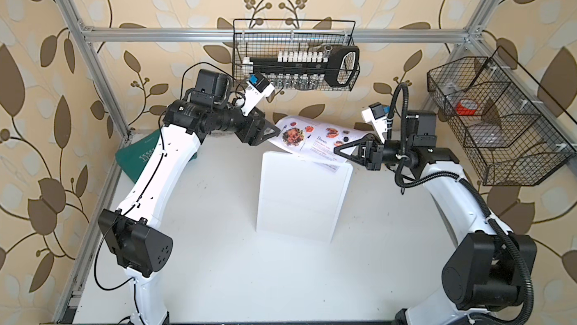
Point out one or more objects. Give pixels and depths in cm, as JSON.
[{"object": "white narrow menu rack", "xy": [292, 187], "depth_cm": 79.3}, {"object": "red item in basket", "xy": [464, 107], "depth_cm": 82.2}, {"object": "aluminium frame bars", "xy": [472, 35], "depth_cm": 90.5}]
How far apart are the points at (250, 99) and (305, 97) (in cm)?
53.4
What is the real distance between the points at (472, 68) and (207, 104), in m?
0.873
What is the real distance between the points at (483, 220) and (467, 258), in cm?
7.2
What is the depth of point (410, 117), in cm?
67.3
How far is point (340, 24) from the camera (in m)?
0.920
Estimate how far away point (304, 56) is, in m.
0.831
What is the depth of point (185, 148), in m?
0.534
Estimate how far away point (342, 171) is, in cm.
76.1
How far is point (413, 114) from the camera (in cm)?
66.9
